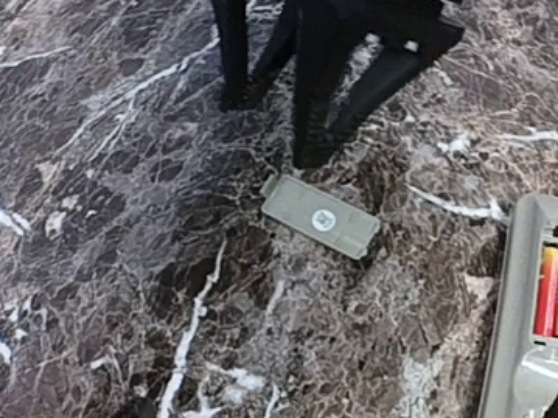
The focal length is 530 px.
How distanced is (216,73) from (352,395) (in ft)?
0.647

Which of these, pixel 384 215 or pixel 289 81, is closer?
pixel 384 215

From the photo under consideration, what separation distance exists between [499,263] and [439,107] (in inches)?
3.76

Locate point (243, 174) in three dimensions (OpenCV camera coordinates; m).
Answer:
(-0.019, -0.018, 0.280)

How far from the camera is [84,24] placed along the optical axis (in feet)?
1.136

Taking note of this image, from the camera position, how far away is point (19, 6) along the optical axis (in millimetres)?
367

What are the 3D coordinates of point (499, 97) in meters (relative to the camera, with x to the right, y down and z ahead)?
(0.127, -0.063, 0.283)

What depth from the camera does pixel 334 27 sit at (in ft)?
0.503

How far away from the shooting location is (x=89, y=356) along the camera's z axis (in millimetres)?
246

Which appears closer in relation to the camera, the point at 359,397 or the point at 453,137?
the point at 359,397

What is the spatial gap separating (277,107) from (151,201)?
0.087 meters

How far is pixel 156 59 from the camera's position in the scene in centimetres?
32.3

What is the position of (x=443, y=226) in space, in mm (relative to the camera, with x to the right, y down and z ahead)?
(81, 9, 255)

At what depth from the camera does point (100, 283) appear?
26.2 cm

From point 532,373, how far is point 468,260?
0.067 meters

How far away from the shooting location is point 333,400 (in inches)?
8.90

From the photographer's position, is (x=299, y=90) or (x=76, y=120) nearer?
(x=299, y=90)

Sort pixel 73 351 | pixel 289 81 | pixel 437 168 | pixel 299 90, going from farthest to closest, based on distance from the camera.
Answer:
pixel 289 81, pixel 437 168, pixel 73 351, pixel 299 90

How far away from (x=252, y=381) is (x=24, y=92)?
0.238m

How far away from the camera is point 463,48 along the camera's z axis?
0.301 metres

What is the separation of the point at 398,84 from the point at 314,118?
3.7cm

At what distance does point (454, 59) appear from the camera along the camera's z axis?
0.299 meters

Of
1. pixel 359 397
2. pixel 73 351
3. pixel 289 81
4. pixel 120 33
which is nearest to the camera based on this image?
pixel 359 397
